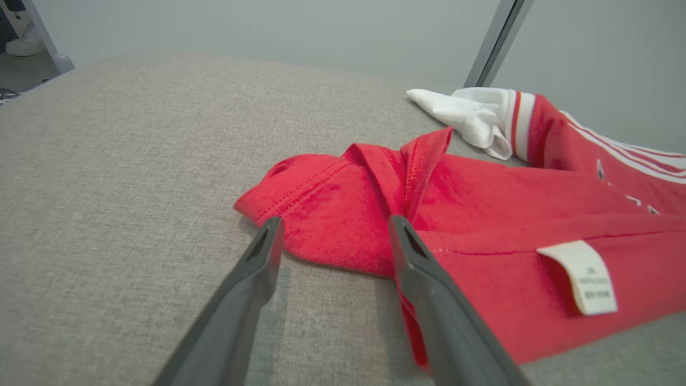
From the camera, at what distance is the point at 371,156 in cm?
14.7

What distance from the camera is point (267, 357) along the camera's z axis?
0.10 metres

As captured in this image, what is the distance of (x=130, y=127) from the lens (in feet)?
0.63

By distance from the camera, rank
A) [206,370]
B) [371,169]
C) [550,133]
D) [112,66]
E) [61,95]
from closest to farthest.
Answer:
[206,370]
[371,169]
[550,133]
[61,95]
[112,66]

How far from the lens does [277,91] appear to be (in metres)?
0.26

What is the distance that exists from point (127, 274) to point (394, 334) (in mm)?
121

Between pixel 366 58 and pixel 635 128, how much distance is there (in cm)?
71.3

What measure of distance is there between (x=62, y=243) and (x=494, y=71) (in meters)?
0.73

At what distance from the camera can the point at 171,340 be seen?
0.10 m

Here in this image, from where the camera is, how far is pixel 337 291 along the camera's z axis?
0.12 meters

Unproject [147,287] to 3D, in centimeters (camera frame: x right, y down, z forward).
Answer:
(-8.5, 4.3, 11.4)

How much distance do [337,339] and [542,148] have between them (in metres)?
0.18

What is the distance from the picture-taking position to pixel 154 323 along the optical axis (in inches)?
4.15

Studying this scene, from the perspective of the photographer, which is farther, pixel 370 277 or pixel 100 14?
pixel 100 14

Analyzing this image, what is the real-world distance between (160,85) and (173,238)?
0.19 metres

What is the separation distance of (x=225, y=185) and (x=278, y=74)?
0.18m

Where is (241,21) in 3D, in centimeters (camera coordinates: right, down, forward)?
(-20.1, -33.7, 52.8)

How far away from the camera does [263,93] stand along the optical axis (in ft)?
0.82

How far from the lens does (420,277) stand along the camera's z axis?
7.5cm

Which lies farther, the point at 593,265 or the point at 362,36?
the point at 362,36

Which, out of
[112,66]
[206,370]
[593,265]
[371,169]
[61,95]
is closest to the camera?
[206,370]

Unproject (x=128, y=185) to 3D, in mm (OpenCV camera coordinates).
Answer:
(-123, -2, 151)

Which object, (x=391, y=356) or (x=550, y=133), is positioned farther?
(x=550, y=133)
